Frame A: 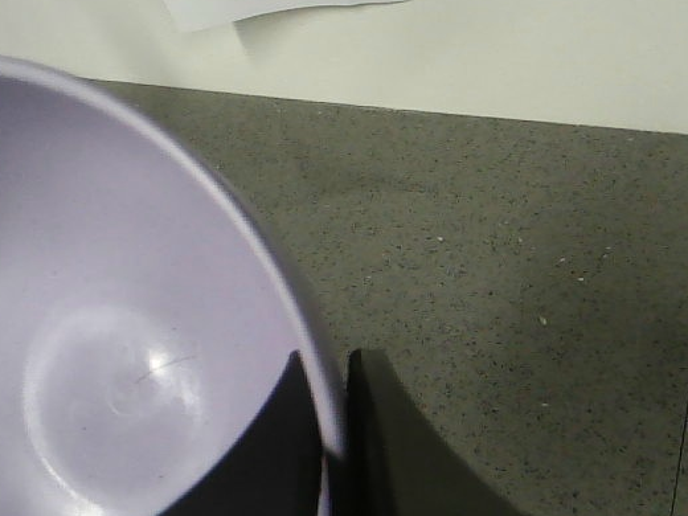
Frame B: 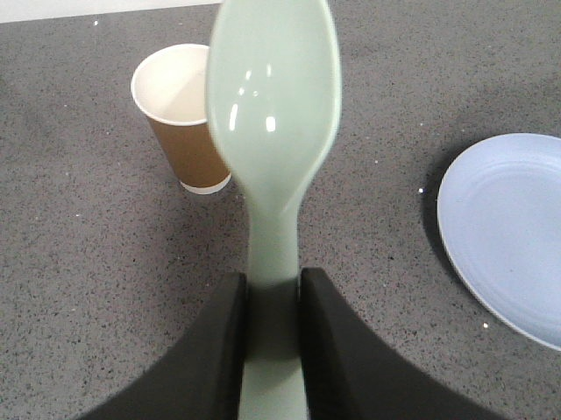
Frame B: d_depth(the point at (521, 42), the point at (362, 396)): 19.8 inches.
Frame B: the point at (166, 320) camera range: 14.6 inches.
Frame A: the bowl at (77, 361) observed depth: 6.2 inches.
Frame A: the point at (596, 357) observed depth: 16.1 inches.
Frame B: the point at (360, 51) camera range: 21.6 inches.
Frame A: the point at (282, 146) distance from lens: 24.0 inches.
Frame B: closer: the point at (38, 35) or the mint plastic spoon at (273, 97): The mint plastic spoon at (273, 97).
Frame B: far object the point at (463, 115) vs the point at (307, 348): The point at (463, 115).
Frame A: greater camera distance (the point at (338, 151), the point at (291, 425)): The point at (338, 151).
